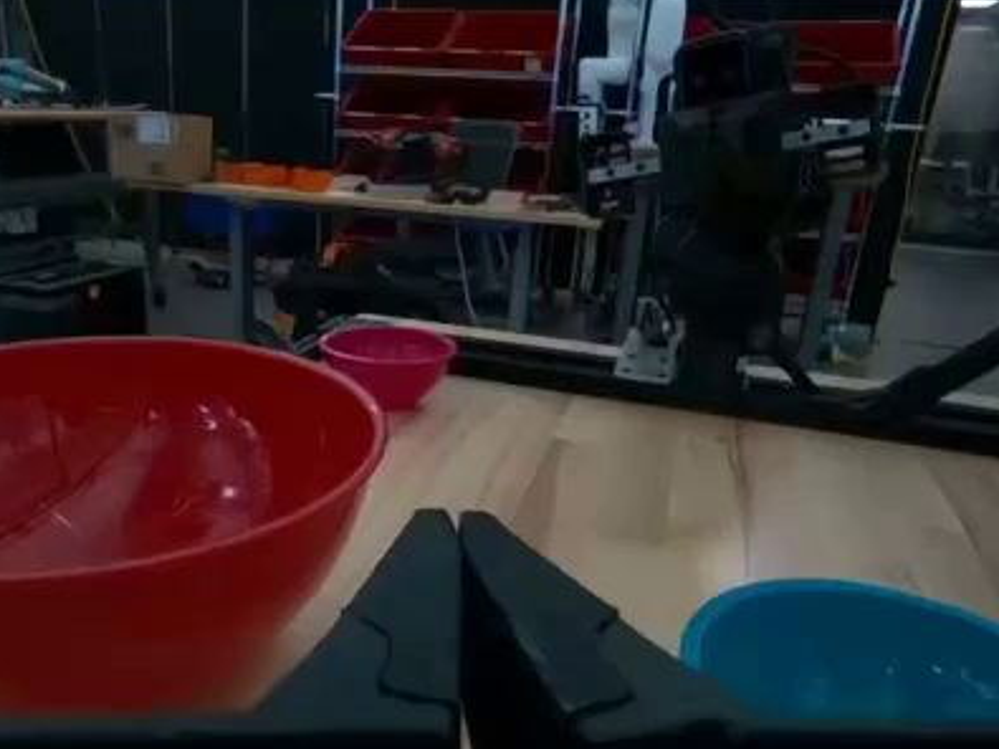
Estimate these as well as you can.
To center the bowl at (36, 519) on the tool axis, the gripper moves 19.5 centimetres left and 13.6 centimetres down.
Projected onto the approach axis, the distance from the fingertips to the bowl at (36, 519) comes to 27.1 centimetres.
